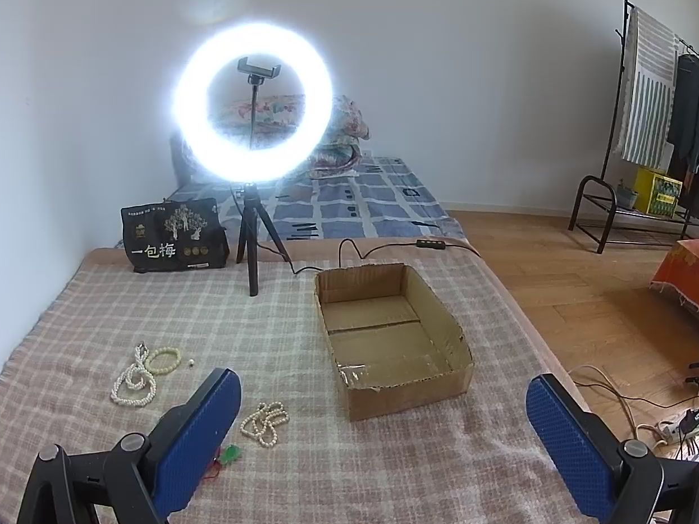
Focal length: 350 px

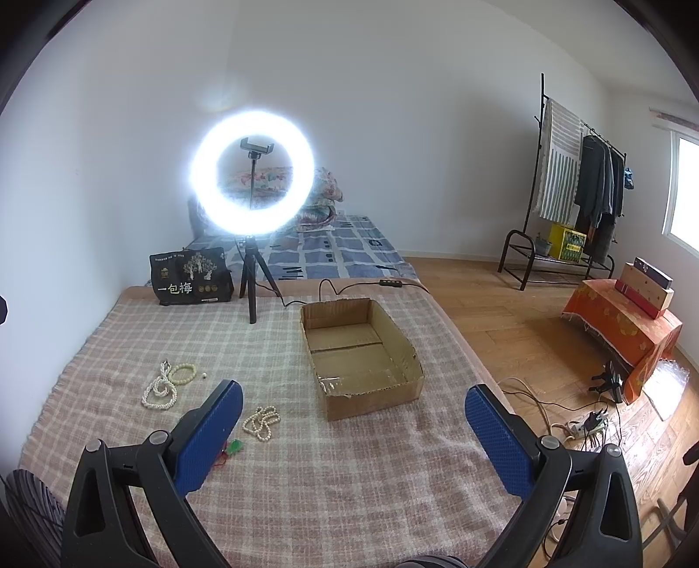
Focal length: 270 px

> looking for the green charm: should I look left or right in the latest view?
Left
